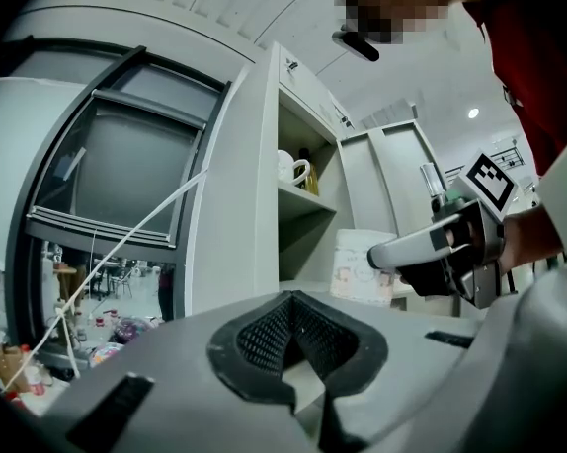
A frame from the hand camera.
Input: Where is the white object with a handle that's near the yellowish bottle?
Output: It is on a shelf inside the open cabinet, next to the bottle.
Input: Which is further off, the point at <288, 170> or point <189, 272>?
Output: point <189, 272>
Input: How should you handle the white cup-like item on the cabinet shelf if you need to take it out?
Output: Grip it gently by its handle or sides and draw it straight out without knocking the bottle beside it.
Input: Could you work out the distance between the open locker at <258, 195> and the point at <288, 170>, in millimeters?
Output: 180
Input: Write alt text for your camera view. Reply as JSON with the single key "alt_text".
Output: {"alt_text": "Wide-angle view past dark gripper fingertips toward an open pale cabinet, with a second gripper near a white container and a person in red at the right."}
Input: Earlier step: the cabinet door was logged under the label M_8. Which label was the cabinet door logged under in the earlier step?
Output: The cabinet door was logged under the label M_8.
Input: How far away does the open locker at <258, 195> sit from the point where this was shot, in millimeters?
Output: 166
